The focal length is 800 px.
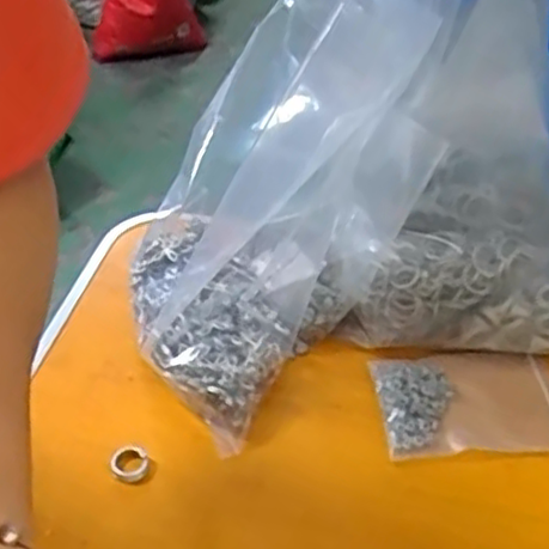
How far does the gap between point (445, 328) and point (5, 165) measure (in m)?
0.334

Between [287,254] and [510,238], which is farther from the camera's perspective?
[287,254]

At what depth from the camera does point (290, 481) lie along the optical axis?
1.552ft

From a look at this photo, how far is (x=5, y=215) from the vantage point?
314 mm

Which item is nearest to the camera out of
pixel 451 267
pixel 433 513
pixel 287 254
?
pixel 433 513

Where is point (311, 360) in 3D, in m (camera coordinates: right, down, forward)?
(0.025, 0.059, 0.546)

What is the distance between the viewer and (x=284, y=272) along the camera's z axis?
0.571 m

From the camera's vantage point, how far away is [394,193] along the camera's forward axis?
0.538m

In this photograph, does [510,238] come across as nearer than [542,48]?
Yes

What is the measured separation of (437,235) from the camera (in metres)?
0.520

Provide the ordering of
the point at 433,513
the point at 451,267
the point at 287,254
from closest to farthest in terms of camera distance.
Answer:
the point at 433,513 → the point at 451,267 → the point at 287,254

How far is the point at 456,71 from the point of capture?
21.64 inches

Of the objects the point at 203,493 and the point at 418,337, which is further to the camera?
the point at 418,337

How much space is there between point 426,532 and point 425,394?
95 mm

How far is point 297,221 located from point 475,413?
0.590 feet

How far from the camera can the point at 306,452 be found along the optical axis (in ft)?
1.604

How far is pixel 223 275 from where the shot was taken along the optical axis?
1.825 feet

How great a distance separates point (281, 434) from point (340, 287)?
0.391 ft

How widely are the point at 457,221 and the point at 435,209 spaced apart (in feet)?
0.057

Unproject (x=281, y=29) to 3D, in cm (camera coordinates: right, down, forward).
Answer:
(0.5, -16.4, 53.5)

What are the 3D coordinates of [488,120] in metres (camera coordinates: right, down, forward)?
(0.151, -0.109, 0.567)

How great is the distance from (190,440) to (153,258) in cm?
13.9

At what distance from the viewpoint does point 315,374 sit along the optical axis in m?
0.534
